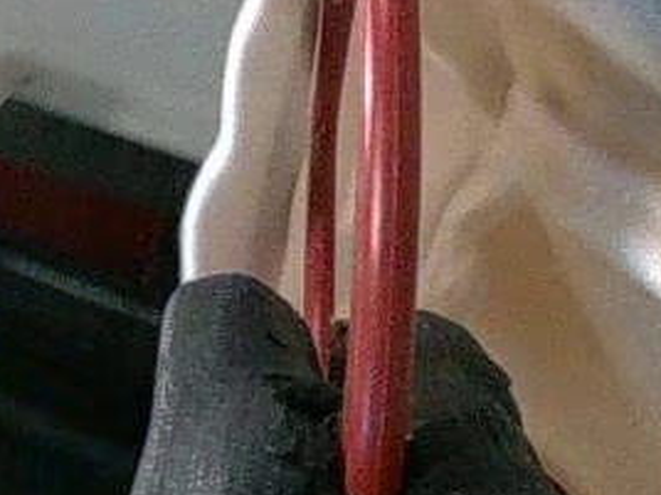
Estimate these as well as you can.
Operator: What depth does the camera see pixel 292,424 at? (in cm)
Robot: around 6.8 centimeters
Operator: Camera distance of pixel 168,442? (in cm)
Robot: around 6.8 centimeters
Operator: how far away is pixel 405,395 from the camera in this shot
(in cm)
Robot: around 6.5 centimeters
